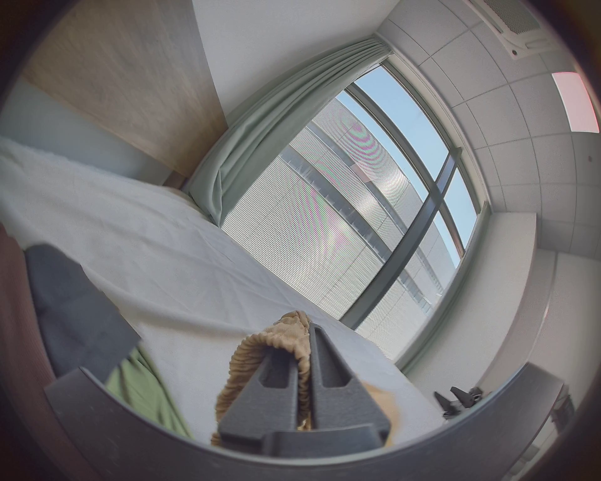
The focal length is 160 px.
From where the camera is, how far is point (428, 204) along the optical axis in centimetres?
139.2

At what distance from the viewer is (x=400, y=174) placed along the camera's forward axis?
132.5cm

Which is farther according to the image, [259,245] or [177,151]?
[259,245]

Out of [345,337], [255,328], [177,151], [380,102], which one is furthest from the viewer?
[380,102]

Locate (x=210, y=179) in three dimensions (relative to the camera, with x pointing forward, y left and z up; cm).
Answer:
(75.1, 46.4, 32.1)

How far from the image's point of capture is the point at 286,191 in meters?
1.040

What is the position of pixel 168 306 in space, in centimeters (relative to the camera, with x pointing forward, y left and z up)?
(19.1, 19.7, -9.8)

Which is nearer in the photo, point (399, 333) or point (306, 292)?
point (306, 292)

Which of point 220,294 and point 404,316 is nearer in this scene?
point 220,294

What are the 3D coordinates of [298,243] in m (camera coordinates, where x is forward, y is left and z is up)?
(1.119, 0.009, -0.015)

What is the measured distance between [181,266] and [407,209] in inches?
68.17

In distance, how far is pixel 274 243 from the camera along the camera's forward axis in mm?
1072

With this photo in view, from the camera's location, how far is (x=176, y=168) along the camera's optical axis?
2.132 ft

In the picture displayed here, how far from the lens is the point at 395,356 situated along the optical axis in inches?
56.81

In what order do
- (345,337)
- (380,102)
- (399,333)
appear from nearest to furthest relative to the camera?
(345,337) < (380,102) < (399,333)

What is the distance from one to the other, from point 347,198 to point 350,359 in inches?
40.95

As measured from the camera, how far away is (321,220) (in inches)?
44.94

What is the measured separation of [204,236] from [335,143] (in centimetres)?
110.9

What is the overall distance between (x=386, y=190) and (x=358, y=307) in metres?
1.042

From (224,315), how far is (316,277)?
37.76 inches

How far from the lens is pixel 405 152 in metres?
1.303

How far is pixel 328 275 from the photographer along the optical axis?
4.018ft

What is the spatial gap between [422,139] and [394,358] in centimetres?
247.8
